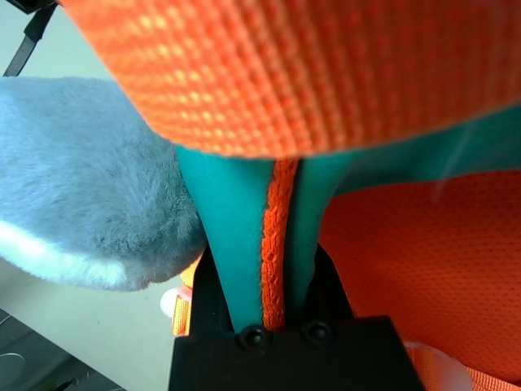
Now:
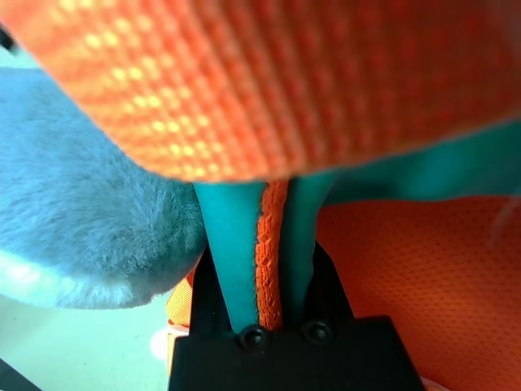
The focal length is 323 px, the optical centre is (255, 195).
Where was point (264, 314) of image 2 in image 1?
moved
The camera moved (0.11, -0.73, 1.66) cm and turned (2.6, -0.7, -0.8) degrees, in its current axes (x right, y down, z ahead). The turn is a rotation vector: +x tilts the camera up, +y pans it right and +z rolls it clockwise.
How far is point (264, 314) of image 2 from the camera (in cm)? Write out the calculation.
In image 1: it moved, so can't triangulate
Estimated depth ≈ 7.6 cm
